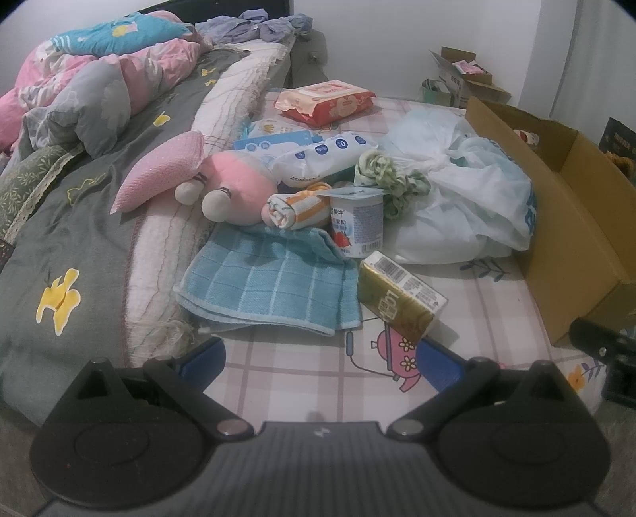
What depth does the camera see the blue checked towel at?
26.4 centimeters
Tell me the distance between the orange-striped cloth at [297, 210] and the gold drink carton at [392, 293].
10.6 centimeters
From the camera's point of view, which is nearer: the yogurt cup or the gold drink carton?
the gold drink carton
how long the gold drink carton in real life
7.0 centimeters
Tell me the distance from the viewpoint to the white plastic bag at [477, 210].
25.9 centimeters
